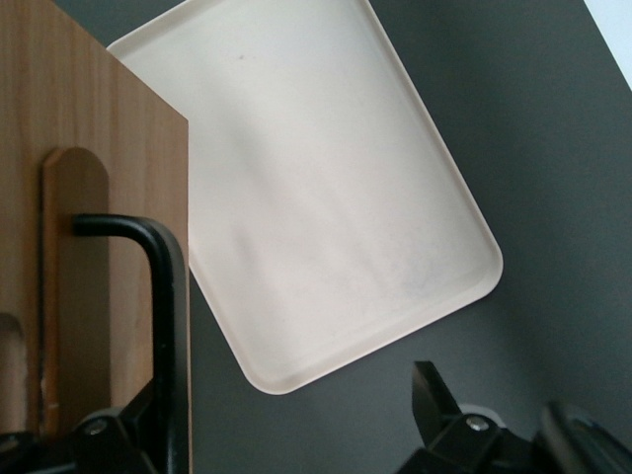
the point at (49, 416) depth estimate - 11.2 centimeters
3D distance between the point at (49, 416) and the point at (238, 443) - 30.8 centimeters
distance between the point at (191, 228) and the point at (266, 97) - 14.9 centimeters
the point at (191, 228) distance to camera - 37.6 centimeters
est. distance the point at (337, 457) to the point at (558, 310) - 25.7 centimeters
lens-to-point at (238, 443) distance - 37.9 centimeters
